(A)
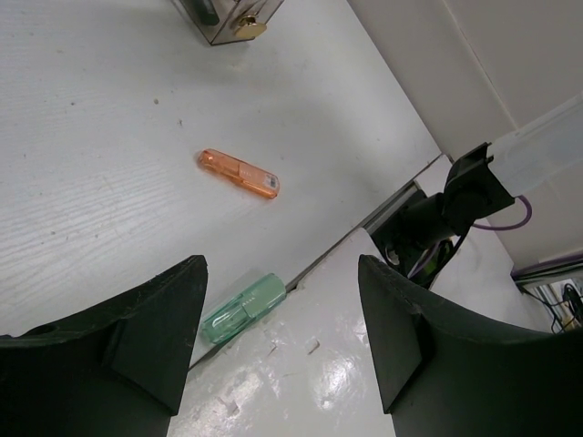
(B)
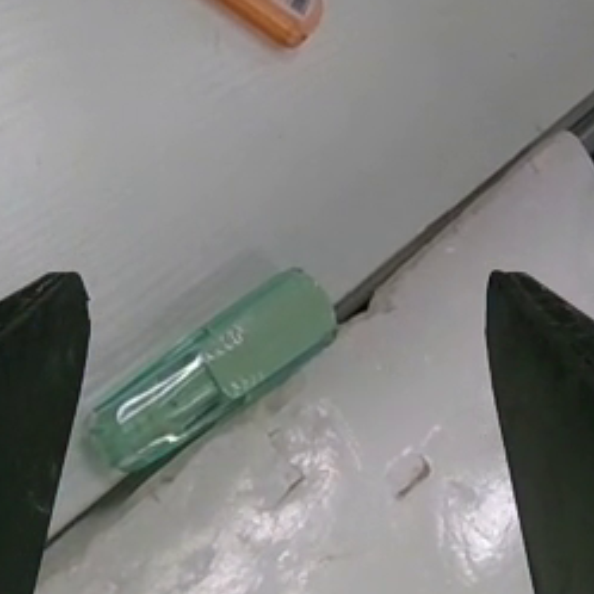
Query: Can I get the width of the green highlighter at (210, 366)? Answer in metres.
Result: 0.025
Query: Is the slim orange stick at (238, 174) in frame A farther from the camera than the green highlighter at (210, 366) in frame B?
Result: Yes
